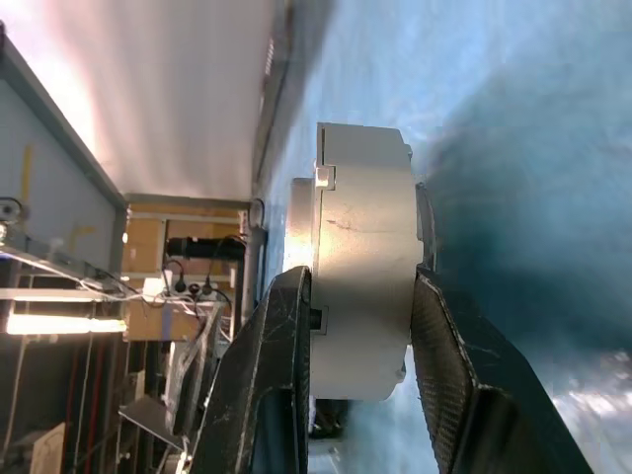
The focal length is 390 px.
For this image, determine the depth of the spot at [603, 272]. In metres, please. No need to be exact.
Roughly 0.08 metres.
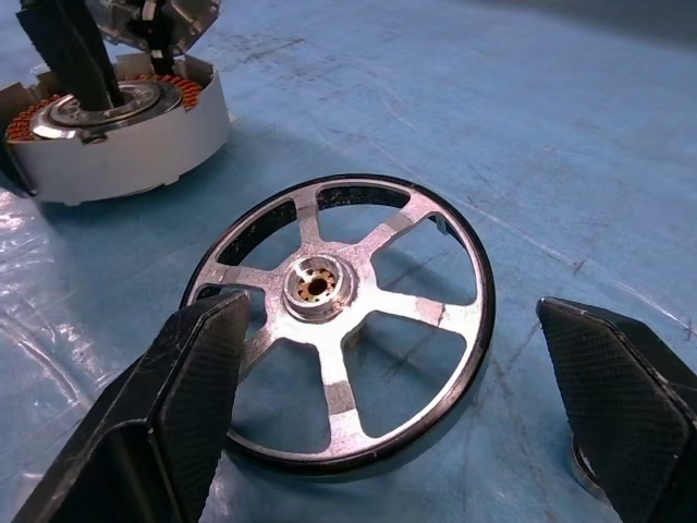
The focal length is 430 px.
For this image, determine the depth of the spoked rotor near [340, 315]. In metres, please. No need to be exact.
Roughly 0.11 metres.
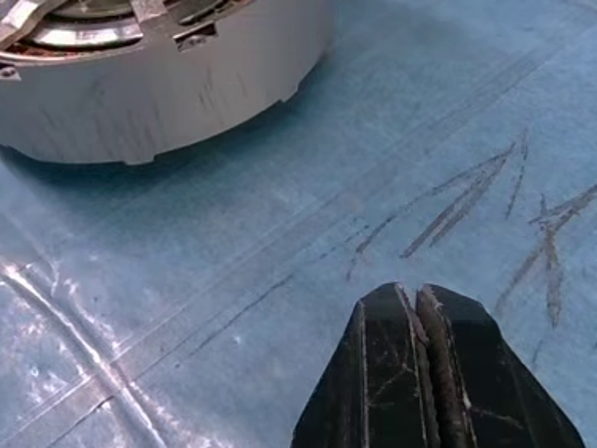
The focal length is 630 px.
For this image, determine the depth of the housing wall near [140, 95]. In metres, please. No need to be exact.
Roughly 0.12 metres.
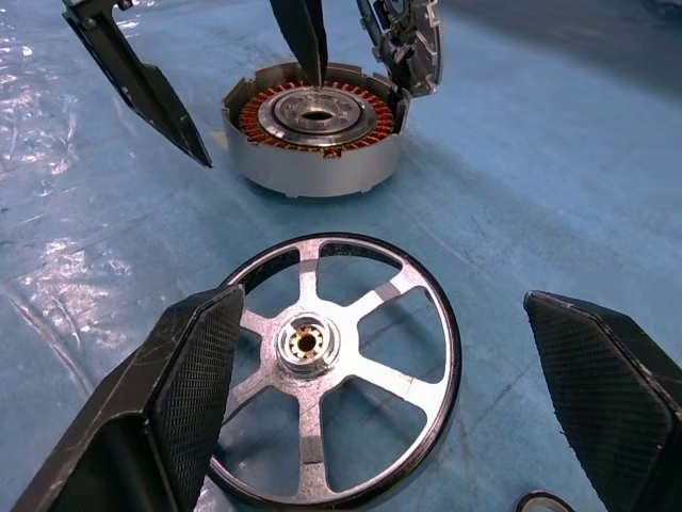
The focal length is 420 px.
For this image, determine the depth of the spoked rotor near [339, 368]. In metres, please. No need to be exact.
Roughly 0.12 metres.
